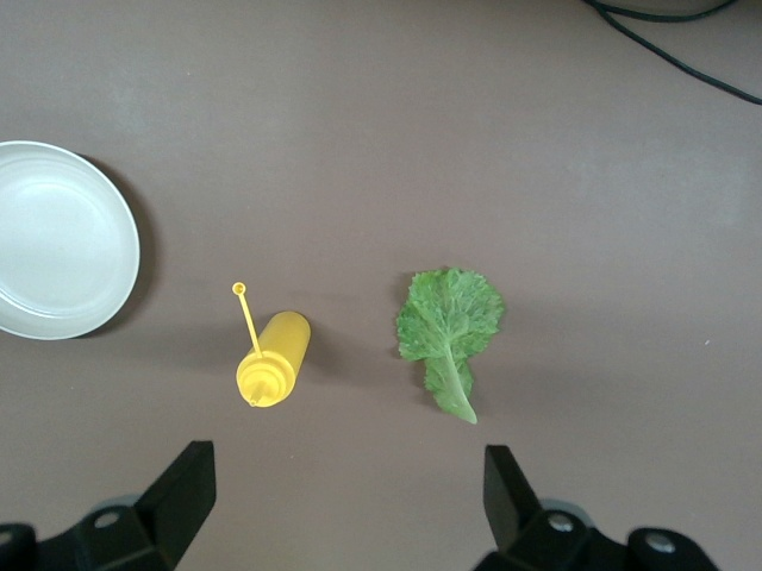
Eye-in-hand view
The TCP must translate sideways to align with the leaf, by 8.2 cm right.
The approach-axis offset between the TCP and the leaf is 33.4 cm.
